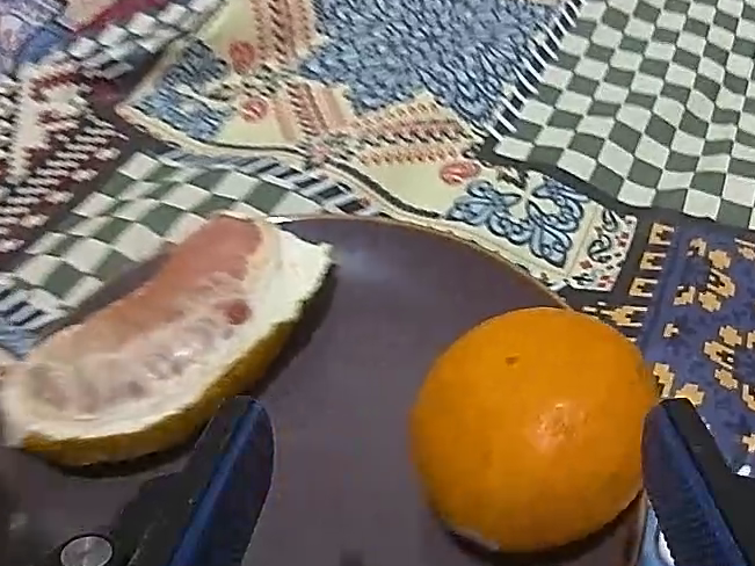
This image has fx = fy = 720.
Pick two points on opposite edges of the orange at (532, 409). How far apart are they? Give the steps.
Physical size ≈ 6.2 cm
Edge pixels: (506, 555), (552, 307)
Apparent size = √((552 - 506)² + (555 - 307)²) = 252 px
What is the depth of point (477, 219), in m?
0.284
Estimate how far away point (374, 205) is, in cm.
28.5
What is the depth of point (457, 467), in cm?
16.3
